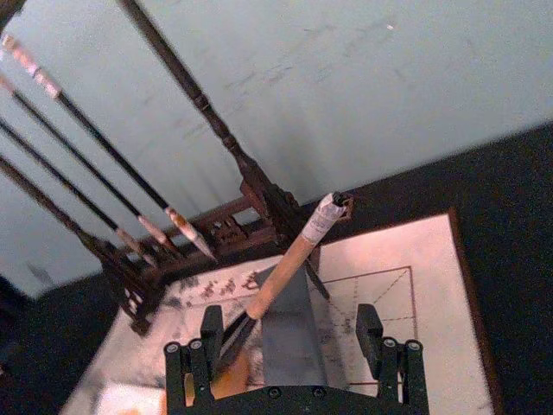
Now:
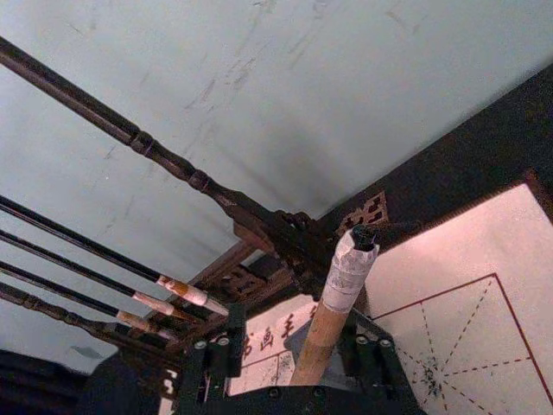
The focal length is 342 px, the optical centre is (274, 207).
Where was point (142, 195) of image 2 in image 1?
[157, 143]
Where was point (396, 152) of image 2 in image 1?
[370, 172]
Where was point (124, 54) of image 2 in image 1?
[193, 29]
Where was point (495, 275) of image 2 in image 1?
[410, 267]
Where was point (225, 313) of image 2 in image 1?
[208, 253]
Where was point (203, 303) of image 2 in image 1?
[194, 239]
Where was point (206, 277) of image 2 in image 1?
[202, 218]
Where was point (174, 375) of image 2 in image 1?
[140, 300]
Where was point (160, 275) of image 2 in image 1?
[168, 205]
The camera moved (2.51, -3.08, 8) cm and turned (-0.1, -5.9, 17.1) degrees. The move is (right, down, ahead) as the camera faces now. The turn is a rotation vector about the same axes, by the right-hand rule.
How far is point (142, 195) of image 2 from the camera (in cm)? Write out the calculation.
Match in image 1: (157, 143)
Lens distortion: small
Without the rotation = (157, 143) rotated by (0.1, 5.9, -17.1) degrees = (181, 175)
Disparity in x = 181 − 142 = 39 px
Pixels from centre = 181 − 274 = -93 px
Depth = (focal length × move right − pixels from centre × move ahead) ÷ disparity = (342 × 2.51 − (-93) × 8) ÷ 39 = (858.42 − (-744)) ÷ 39 = 1602.42 ÷ 39 = 41.1 cm
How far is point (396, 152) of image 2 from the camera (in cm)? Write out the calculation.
Match in image 1: (370, 172)
Lens distortion: small
Without the rotation = (370, 172) rotated by (0.1, 5.9, -17.1) degrees = (393, 137)
Disparity in y = 137 − 152 = -15 px
Pixels from centre = 137 − 207 = -70 px
Depth = (focal length × move down − pixels from centre × move ahead) ÷ disparity = (342 × (-3.08) − (-70) × 8) ÷ (-15) = (-1053.36 − (-560)) ÷ (-15) = -493.36 ÷ (-15) = 32.9 cm
